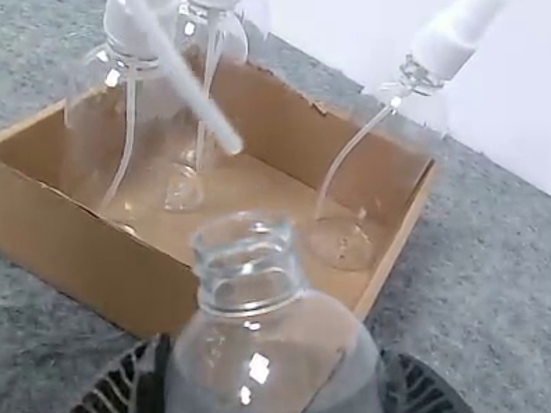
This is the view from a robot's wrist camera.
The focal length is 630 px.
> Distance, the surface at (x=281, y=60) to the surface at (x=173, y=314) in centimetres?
29.1 cm
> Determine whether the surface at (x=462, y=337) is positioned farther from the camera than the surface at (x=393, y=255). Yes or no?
yes
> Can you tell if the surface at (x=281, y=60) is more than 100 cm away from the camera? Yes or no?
no
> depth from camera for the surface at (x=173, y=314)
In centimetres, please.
23.2 cm
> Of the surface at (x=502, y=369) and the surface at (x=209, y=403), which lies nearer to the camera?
the surface at (x=209, y=403)
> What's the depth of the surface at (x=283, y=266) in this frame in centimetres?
12.9 cm
